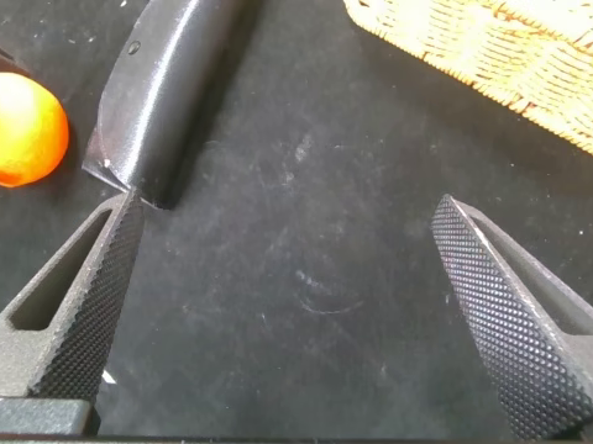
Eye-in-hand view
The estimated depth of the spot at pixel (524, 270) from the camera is 10.0 cm.
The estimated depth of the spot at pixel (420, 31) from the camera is 22.5 cm.
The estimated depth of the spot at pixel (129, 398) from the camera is 22.9 cm.
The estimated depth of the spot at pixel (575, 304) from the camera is 9.1 cm.
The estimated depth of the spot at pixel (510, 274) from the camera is 9.7 cm.
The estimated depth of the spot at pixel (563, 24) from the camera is 16.8 cm.
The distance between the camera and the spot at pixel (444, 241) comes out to 12.7 cm.
